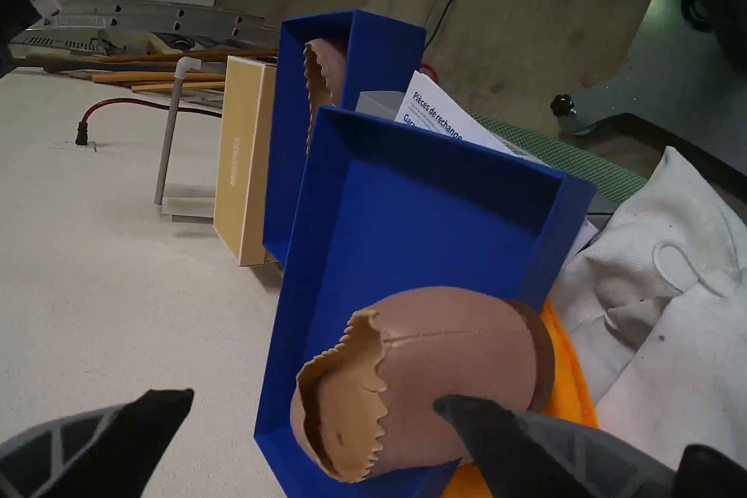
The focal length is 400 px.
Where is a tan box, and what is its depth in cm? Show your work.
Position in the image: (251, 79)
Edges: (239, 264), (248, 59)
Size in pixels = sqrt((248 - 239)^2 + (264 - 59)^2) = 205 px
Real size: about 28.5 cm
Distance from the camera = focal length * real size / size in pixels = 400 * 28.5 / 205 = 55.6 cm
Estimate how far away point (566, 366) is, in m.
0.179
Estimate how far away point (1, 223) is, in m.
0.598
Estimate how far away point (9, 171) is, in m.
0.737
